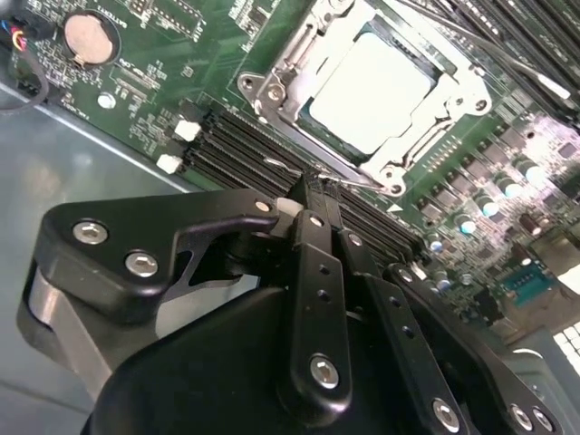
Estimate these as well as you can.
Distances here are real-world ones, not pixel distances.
the point at column 91, row 287 → the point at column 267, row 256 length:
6 centimeters
the point at column 302, row 136 or the point at column 267, row 256 in front:
the point at column 267, row 256
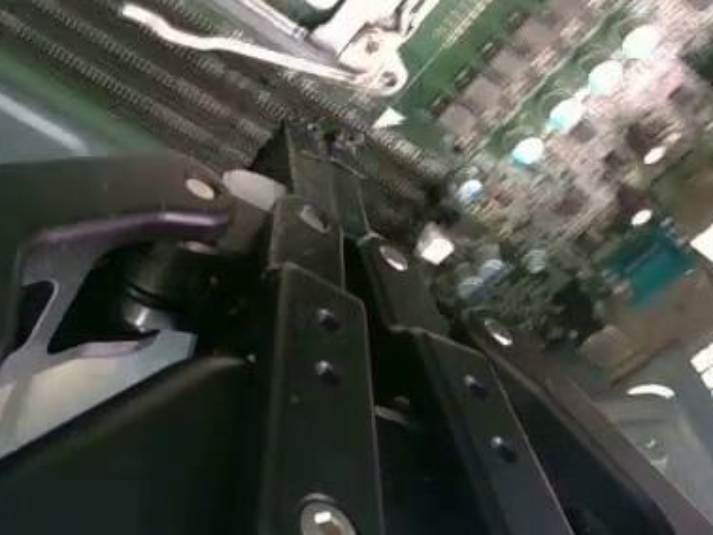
the point at column 395, row 157 → the point at column 453, row 74 length:
3 centimeters
the point at column 561, row 473 or the point at column 600, row 349 in front:
the point at column 561, row 473
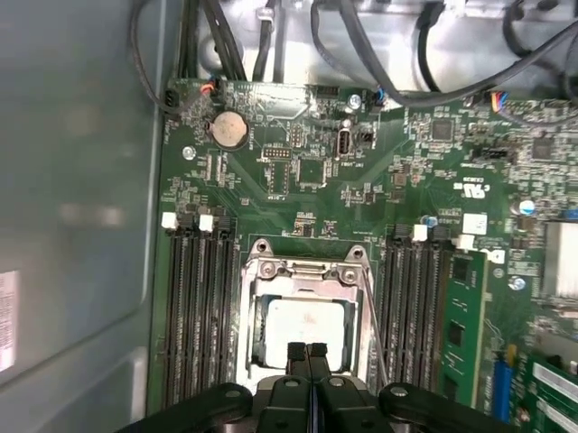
the point at column 330, row 58 → the point at column 96, row 392 length:
22 centimeters
the point at column 537, row 418 or the point at column 330, row 58 in front:
the point at column 537, row 418
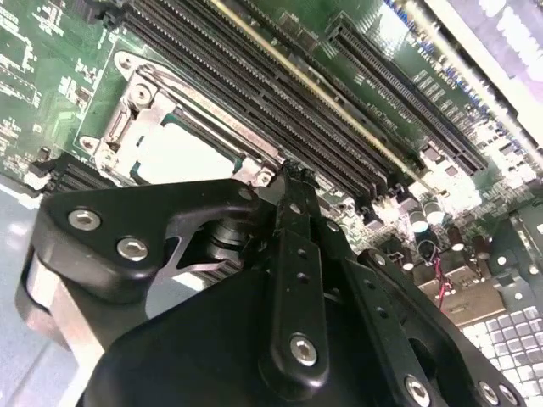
the point at column 371, row 358 → the point at column 273, row 195 length:
7 centimeters
the point at column 165, row 175 or the point at column 188, row 286 in front:
the point at column 165, row 175
